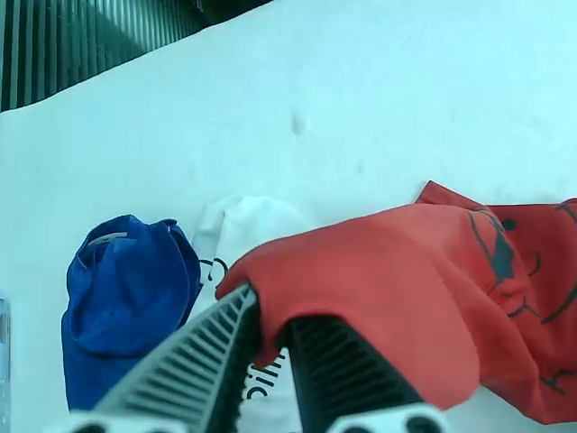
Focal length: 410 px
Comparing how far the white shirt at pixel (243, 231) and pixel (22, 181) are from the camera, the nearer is the white shirt at pixel (243, 231).
